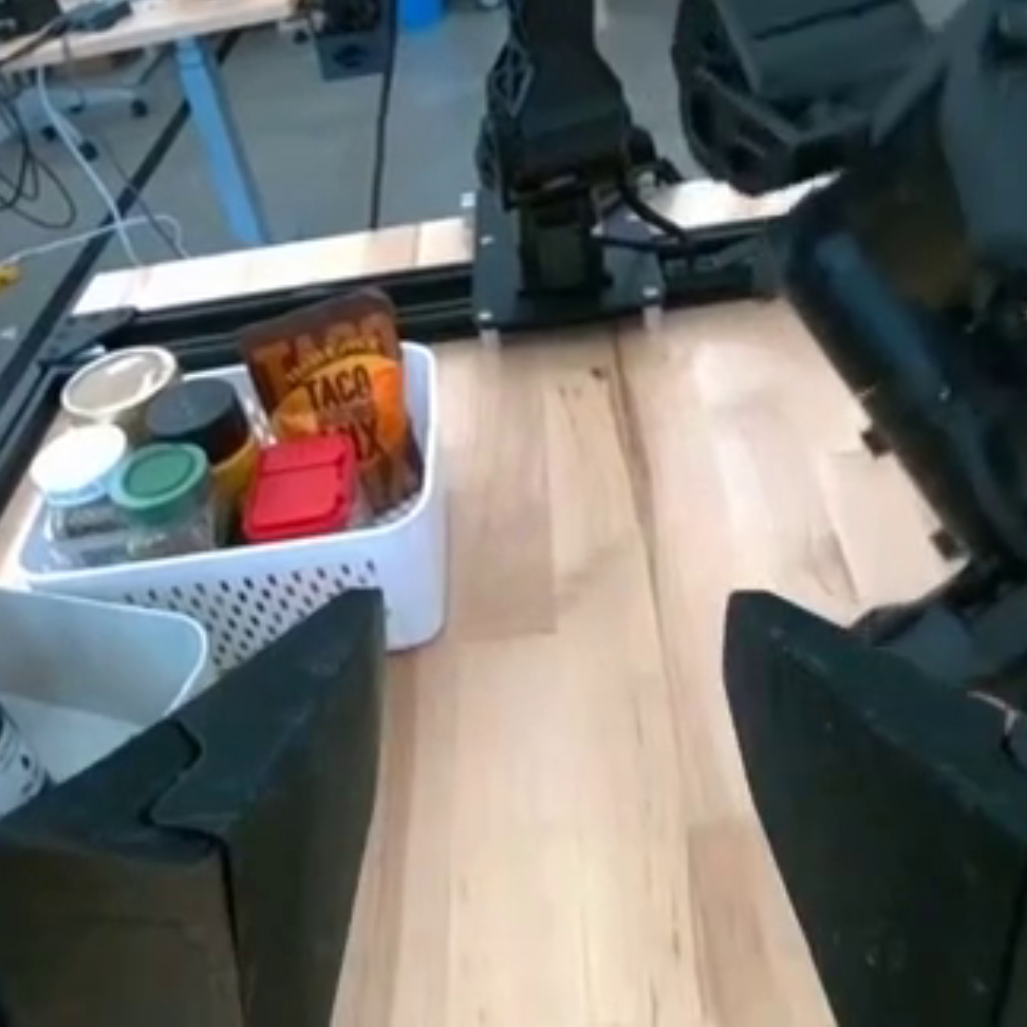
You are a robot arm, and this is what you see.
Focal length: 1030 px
the red box at (x=309, y=473) aperture needed - 5cm
depth to the white slotted bin at (x=245, y=587) - 45cm
